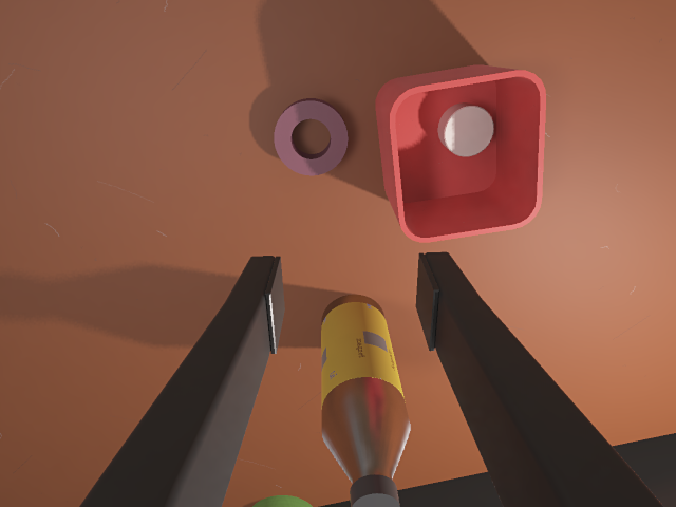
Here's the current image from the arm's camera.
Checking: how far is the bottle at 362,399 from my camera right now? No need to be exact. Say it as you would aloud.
Three hundred fourteen millimetres
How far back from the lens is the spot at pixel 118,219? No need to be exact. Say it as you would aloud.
Four hundred three millimetres
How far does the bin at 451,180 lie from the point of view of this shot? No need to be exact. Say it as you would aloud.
Three hundred ninety-six millimetres
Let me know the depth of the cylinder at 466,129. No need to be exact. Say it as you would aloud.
Three hundred fifty-six millimetres
